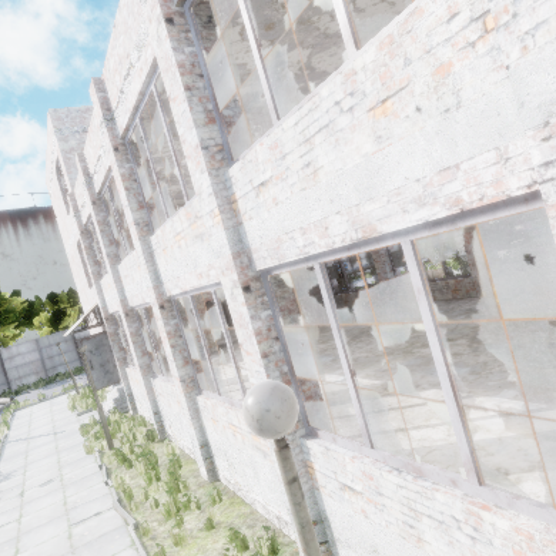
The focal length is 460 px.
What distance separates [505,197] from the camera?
2684 millimetres

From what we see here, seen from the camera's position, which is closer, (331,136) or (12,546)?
(331,136)

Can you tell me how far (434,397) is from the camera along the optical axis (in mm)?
7863

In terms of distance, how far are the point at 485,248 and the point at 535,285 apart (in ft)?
6.08

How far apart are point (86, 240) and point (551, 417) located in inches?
641

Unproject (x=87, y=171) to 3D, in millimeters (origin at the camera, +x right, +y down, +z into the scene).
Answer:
(-5751, -3213, 13591)

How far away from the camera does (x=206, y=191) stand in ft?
19.3

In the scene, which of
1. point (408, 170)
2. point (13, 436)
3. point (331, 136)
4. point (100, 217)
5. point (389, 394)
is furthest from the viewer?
point (13, 436)

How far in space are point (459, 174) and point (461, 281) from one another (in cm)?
1396

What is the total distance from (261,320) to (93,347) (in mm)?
14955

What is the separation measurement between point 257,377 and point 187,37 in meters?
4.46

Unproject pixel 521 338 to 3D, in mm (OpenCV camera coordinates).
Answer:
(5100, 1267, 9739)

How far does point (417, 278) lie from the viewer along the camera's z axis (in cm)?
360

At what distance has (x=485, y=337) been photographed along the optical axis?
416 inches

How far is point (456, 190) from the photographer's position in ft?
9.67

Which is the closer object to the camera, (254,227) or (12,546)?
(254,227)

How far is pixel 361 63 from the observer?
3346 mm

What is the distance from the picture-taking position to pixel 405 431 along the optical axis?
270 inches

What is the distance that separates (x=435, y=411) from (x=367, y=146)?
17.0 ft

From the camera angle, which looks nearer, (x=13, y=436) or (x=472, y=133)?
(x=472, y=133)

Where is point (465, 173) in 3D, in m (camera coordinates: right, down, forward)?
(1.16, -0.65, 2.86)

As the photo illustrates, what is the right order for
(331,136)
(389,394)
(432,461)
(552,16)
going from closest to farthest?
(552,16) → (331,136) → (432,461) → (389,394)

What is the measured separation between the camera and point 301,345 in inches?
238
